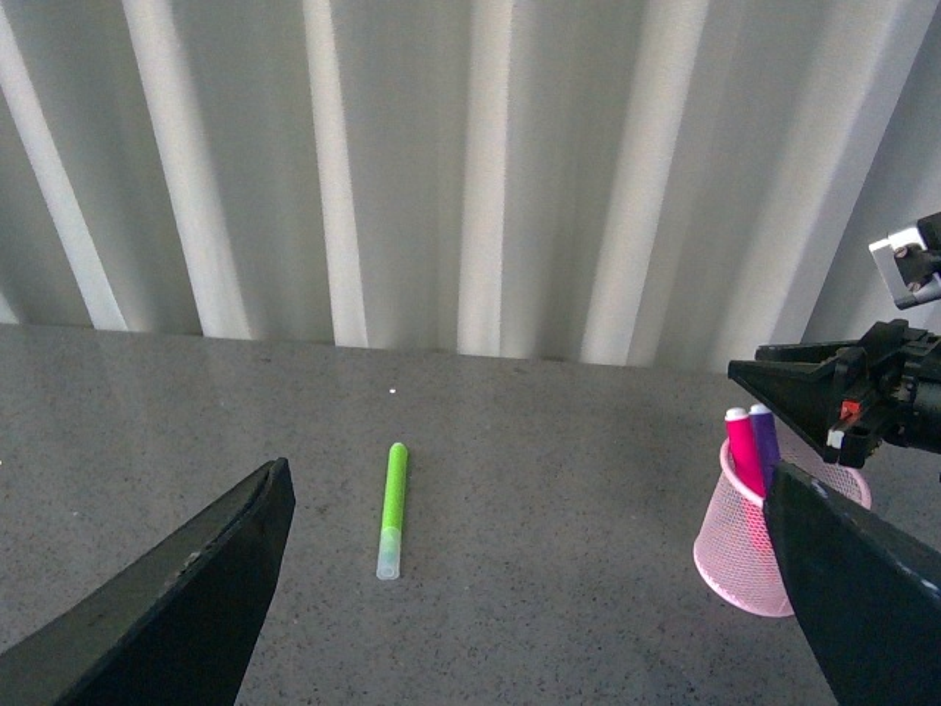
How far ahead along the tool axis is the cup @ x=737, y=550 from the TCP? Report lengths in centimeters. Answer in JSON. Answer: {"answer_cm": 19.4}
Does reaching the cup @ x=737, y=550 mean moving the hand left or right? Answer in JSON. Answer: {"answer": "right"}
